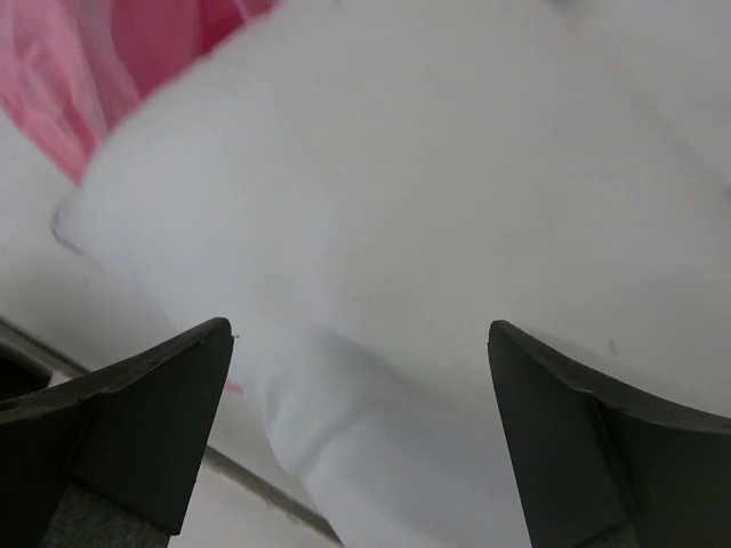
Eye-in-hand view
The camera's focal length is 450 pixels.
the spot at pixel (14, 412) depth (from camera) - 7.1 cm
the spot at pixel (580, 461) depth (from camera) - 8.2 cm
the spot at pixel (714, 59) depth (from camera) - 31.6 cm
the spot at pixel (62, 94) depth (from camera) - 46.6 cm
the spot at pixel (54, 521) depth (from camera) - 7.1 cm
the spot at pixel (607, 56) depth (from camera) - 32.9 cm
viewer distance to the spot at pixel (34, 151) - 48.3 cm
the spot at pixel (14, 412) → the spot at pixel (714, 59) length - 42.4 cm
